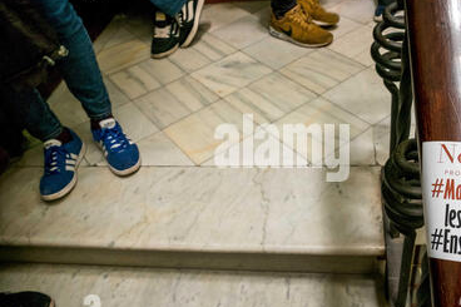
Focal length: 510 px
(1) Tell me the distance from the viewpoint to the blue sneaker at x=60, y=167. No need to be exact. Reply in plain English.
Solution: It's 4 ft away.
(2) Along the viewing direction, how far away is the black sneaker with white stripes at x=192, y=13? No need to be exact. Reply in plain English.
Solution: Approximately 6 ft.
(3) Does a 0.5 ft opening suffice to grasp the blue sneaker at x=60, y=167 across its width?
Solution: Yep
